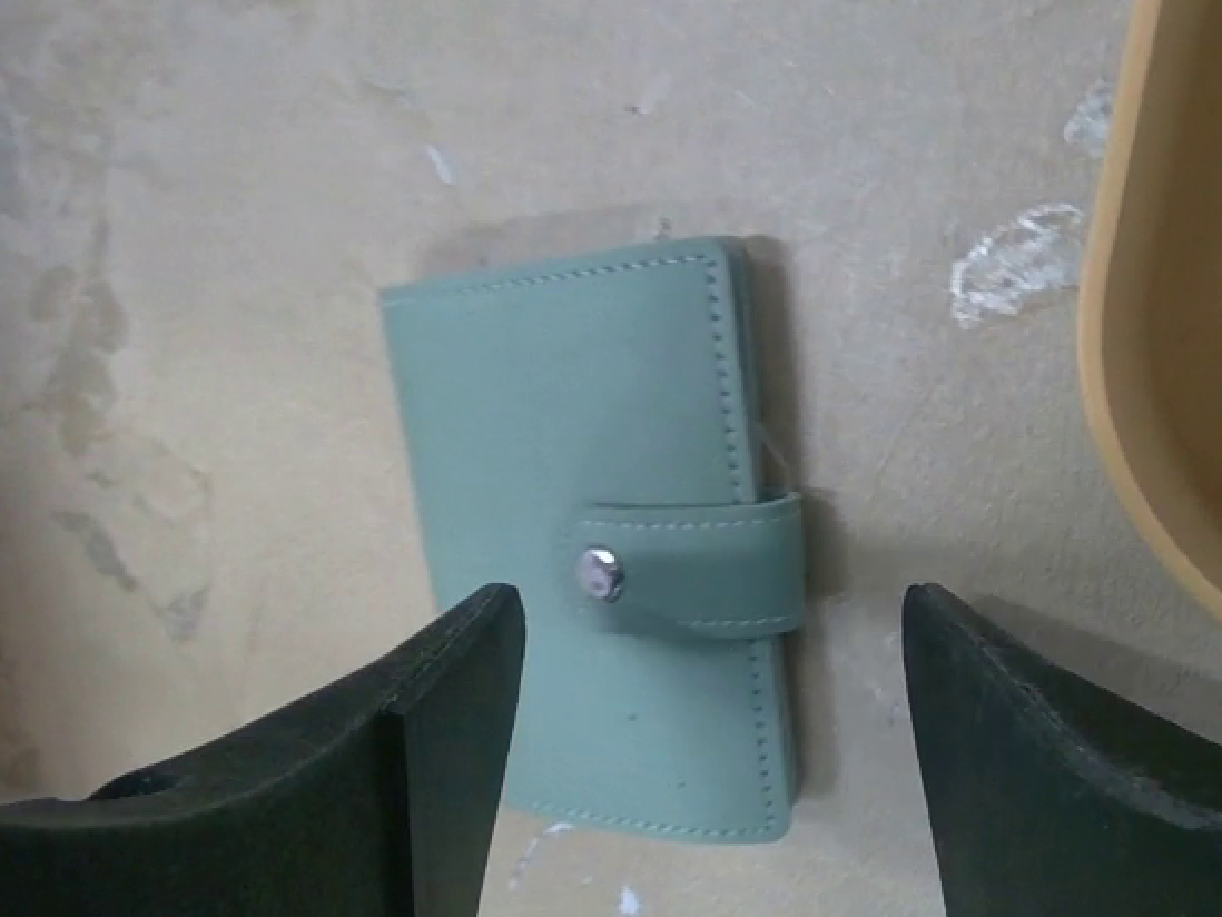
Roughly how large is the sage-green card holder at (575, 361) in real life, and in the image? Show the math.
True size ≈ 10.3 cm
Edges: (564, 261), (668, 834)
Size in the image = √((668 - 564)² + (834 - 261)²) = 582 px
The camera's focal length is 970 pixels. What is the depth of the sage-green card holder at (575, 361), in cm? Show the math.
Depth = focal length · true size / size in the image = 970 · 10.3 / 582 = 17.2 cm
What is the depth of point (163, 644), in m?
0.277
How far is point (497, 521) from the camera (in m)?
0.179
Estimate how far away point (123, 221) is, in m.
0.243
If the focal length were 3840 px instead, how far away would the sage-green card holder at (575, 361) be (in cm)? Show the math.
Depth = focal length · true size / size in the image = 3840 · 10.3 / 582 = 68.0 cm
